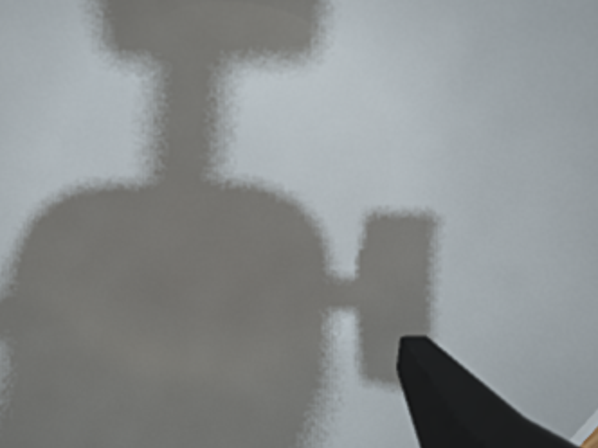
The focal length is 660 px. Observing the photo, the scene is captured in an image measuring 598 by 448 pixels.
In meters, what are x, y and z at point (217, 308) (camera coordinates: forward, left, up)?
(0.165, 0.021, -0.021)

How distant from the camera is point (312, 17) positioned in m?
0.142

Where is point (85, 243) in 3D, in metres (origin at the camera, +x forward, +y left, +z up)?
(0.154, 0.051, -0.005)

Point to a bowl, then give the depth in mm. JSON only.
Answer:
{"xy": [213, 200], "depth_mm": 154}

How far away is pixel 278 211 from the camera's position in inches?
6.19

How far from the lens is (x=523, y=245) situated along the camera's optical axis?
0.153 metres

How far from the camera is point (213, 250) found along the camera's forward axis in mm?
159

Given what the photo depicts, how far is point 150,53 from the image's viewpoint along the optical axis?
140mm

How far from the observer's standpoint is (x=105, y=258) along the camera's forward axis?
0.156m

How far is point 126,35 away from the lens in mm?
138

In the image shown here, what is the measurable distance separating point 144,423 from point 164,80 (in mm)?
84

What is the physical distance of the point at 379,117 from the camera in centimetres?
15.2
